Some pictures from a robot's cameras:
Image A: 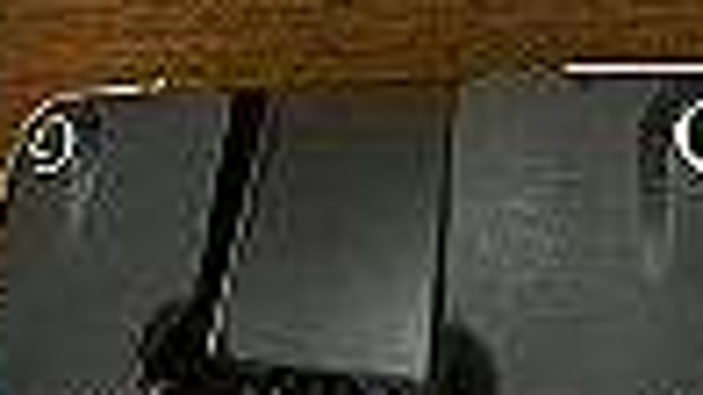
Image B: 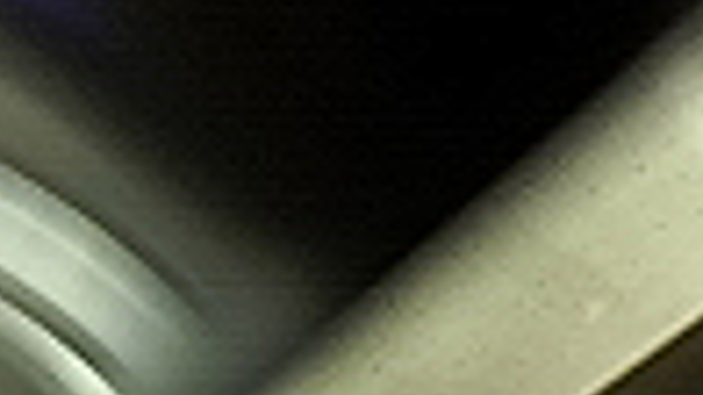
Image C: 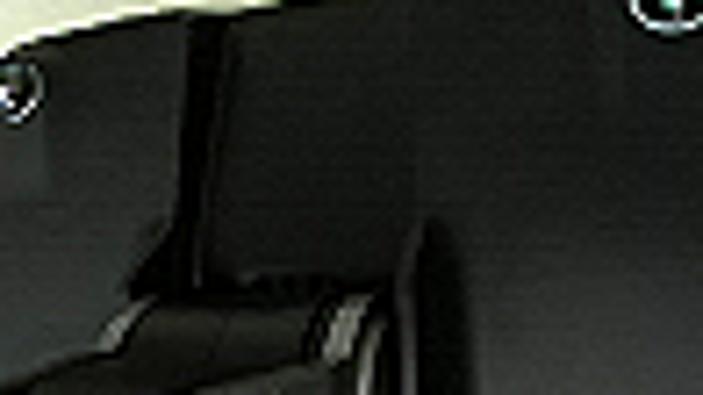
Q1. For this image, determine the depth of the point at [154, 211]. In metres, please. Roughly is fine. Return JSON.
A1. {"answer_m": 0.51}

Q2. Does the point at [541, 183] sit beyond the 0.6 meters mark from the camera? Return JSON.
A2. {"answer": false}

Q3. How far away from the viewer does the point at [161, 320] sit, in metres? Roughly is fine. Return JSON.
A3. {"answer_m": 0.40}

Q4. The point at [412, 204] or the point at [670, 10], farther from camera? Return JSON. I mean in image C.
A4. {"answer": "point at [412, 204]"}

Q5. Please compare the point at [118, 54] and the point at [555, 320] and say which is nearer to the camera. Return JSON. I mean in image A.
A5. {"answer": "point at [555, 320]"}

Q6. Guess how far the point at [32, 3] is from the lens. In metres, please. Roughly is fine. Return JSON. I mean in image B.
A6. {"answer_m": 0.17}

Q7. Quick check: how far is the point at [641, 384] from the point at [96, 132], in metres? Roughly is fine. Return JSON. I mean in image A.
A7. {"answer_m": 0.47}

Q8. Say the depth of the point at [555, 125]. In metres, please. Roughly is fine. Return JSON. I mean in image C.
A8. {"answer_m": 0.40}

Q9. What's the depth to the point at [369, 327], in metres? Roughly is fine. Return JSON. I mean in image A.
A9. {"answer_m": 0.48}

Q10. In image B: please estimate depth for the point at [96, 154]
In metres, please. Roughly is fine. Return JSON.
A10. {"answer_m": 0.20}

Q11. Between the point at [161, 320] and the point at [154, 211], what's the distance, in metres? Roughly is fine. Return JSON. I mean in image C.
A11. {"answer_m": 0.13}

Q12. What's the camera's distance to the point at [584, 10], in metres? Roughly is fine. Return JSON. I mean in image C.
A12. {"answer_m": 0.41}

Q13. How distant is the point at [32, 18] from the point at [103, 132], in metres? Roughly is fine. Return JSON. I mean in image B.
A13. {"answer_m": 0.04}

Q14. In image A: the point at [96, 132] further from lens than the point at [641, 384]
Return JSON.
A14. {"answer": true}

